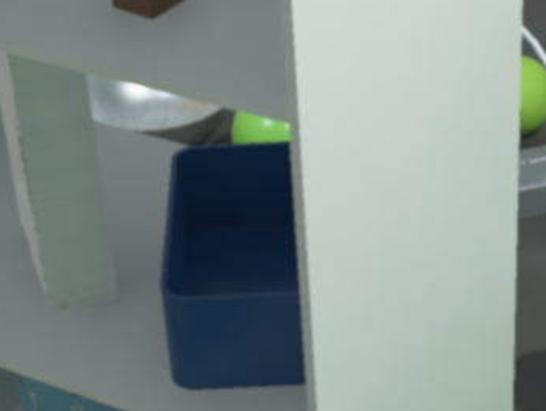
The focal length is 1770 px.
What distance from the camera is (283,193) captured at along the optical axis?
1.011 metres

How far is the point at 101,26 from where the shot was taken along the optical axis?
81.9 cm

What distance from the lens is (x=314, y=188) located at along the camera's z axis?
0.769 meters

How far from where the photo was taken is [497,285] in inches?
39.41
